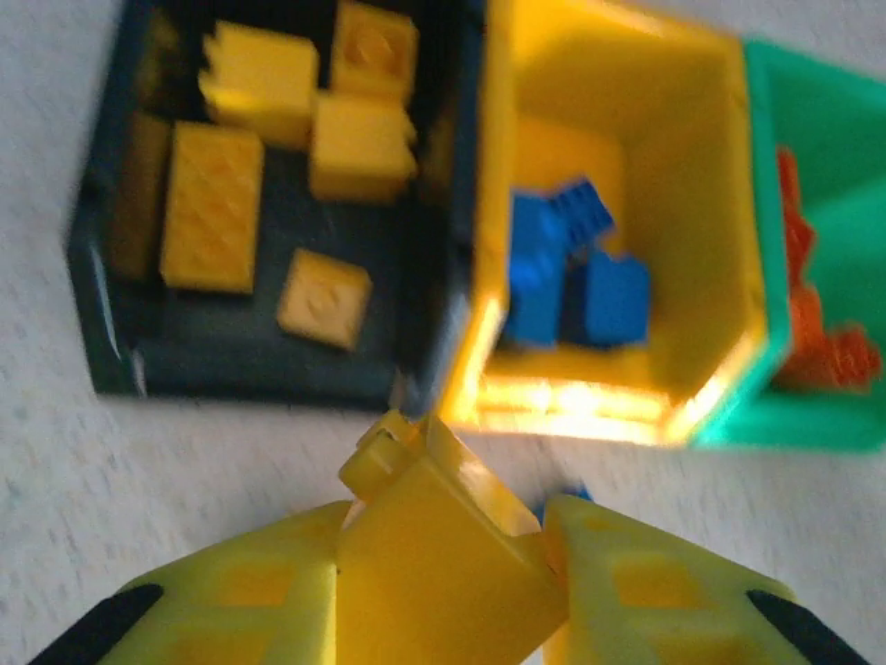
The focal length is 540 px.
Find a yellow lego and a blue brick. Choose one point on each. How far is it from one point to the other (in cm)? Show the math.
Yellow lego: pixel (211, 238), depth: about 21.0 cm
Blue brick: pixel (607, 290), depth: about 24.4 cm
Gap in the image plane: about 16.6 cm
Depth gap = 24.4 - 21.0 = 3.4 cm
Total distance = sqrt(gap in the image plane^2 + depth gap^2) = sqrt(16.6^2 + 3.4^2) = 16.9 cm
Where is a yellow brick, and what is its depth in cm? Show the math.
Position in the image: (377, 40)
Edge pixels: (334, 47), (416, 58)
Apparent size = sqrt((416 - 334)^2 + (58 - 47)^2) = 83 px
Real size: about 3.4 cm
Depth = focal length * real size / apparent size = 540 * 3.4 / 83 = 22.1 cm
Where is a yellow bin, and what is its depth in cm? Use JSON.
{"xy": [619, 96], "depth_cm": 26.6}
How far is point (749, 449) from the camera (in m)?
0.294
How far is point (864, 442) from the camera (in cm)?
27.2
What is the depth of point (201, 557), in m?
0.070
